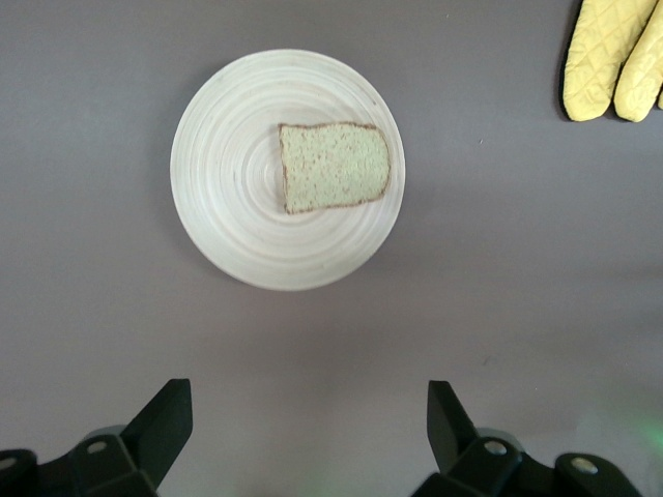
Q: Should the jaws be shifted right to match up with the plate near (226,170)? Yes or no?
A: no
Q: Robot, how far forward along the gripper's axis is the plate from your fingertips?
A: 365 mm
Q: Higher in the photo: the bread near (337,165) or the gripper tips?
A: the bread near (337,165)
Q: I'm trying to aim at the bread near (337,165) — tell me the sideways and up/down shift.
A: right by 13 mm, then up by 145 mm
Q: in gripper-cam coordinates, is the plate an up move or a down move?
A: up
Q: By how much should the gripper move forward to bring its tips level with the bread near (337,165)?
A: 378 mm
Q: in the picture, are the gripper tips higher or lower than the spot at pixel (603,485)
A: higher
